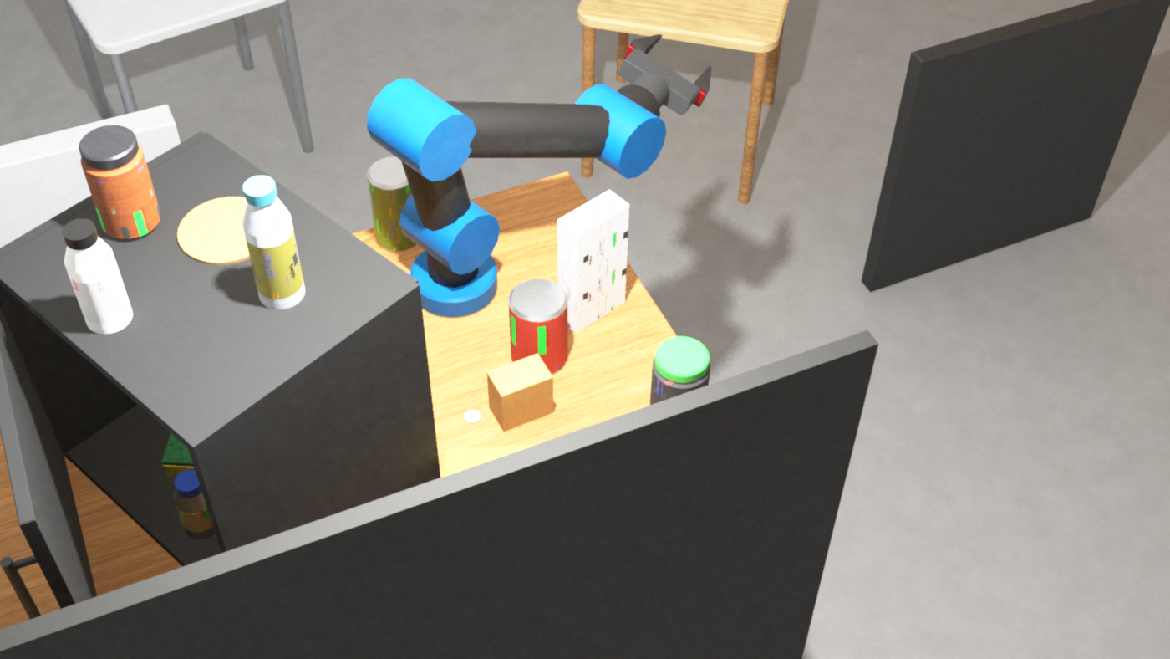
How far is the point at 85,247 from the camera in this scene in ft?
4.341

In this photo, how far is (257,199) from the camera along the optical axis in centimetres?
132.4

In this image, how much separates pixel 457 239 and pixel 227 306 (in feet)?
1.338

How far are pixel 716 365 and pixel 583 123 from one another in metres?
1.278

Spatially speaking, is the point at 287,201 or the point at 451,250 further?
the point at 451,250

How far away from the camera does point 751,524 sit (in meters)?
1.510

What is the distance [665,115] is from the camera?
138.65 inches

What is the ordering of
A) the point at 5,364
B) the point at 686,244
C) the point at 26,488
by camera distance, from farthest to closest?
the point at 686,244 → the point at 5,364 → the point at 26,488

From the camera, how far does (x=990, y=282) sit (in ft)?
10.283

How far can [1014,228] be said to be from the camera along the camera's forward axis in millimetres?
3172

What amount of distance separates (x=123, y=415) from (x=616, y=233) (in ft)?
2.142

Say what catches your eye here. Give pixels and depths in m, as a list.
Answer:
- can [389, 202]: 1.882 m
- coin [472, 416]: 1.752 m

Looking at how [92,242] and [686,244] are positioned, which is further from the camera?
[686,244]

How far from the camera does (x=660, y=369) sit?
166.0 centimetres

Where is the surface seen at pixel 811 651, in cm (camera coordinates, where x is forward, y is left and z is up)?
(250.2, -40.4, -57.4)

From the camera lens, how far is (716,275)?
3.140 meters

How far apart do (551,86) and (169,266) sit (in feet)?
7.324

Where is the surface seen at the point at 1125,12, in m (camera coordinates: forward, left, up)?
(2.801, -1.078, 0.631)
